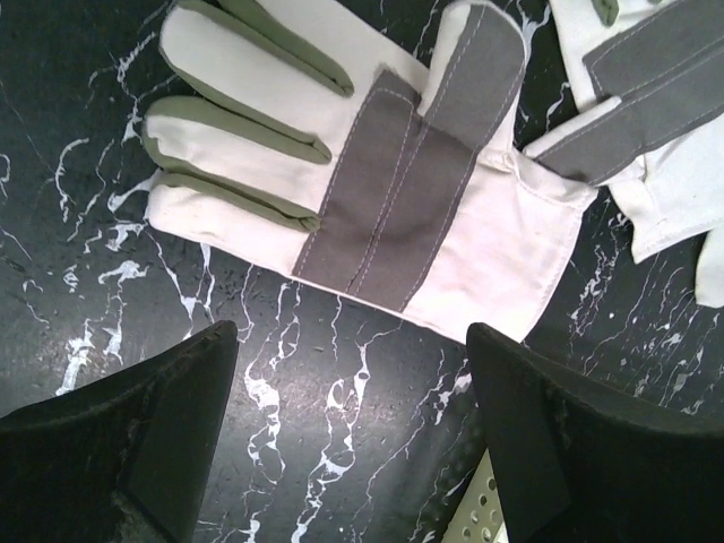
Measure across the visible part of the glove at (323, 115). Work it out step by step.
Actual span ≈ 24.9 cm
Endpoints: (164, 56), (583, 212)
Span in the image = √((583 - 164)² + (212 - 56)²) = 447 px
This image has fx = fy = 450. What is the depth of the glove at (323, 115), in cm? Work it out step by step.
Depth = focal length · actual span / span in the image = 450 · 24.9 / 447 = 25.1 cm
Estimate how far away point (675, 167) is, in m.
0.300
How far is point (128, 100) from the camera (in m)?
0.204
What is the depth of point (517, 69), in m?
0.223
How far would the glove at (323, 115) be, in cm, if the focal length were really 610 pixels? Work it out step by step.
Depth = focal length · actual span / span in the image = 610 · 24.9 / 447 = 34.0 cm
